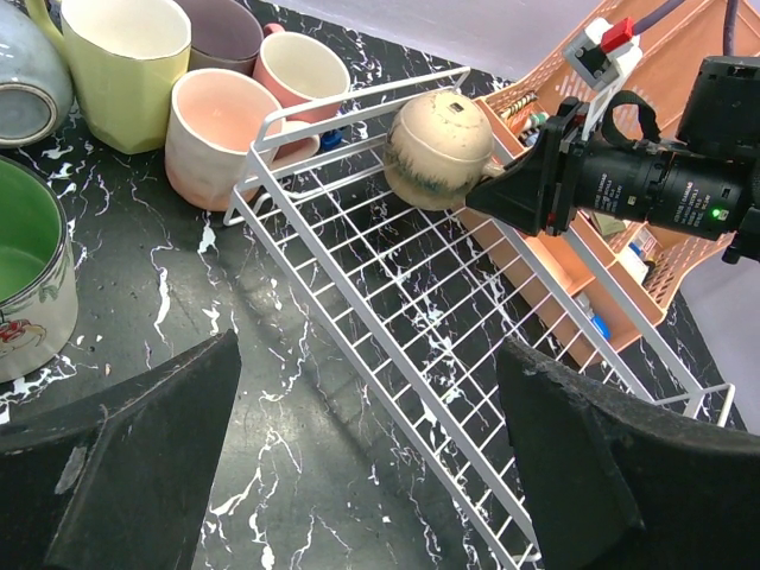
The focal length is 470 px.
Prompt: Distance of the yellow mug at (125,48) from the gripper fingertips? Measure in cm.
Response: 29.9 centimeters.

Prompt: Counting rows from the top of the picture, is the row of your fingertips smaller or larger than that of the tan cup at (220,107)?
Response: Larger.

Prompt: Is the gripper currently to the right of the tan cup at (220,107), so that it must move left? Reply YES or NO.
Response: YES.

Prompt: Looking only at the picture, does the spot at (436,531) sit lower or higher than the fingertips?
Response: Lower.

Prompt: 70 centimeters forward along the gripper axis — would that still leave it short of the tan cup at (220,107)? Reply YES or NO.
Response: NO.

